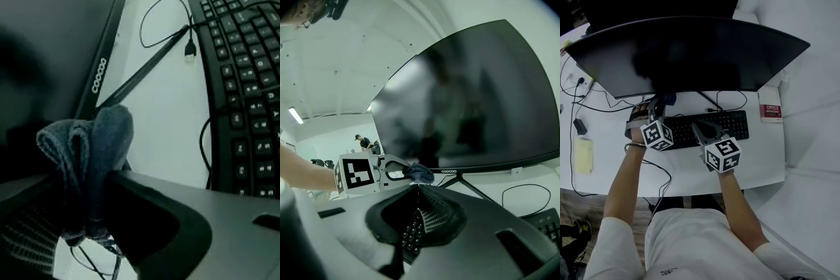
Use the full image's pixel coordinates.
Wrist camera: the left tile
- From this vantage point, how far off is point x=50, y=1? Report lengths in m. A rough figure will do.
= 0.12
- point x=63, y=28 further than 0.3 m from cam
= no
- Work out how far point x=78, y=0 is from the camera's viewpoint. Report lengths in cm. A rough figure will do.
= 15
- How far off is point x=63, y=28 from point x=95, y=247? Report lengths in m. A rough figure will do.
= 0.27
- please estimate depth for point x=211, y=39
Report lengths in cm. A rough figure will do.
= 22
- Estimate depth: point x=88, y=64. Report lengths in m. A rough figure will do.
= 0.17
